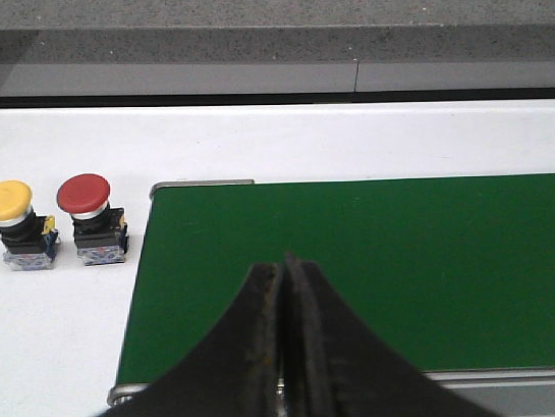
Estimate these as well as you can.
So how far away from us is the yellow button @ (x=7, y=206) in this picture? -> 369 mm.
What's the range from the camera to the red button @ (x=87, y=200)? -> 371 mm.
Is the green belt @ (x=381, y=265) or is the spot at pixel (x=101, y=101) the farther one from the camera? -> The spot at pixel (x=101, y=101).
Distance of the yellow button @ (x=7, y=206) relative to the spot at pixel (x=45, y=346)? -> 106 mm.
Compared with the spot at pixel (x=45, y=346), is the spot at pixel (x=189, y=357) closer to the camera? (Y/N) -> Y.
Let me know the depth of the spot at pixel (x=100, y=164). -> 499 mm.
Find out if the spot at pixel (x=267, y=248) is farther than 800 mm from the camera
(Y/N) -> N.
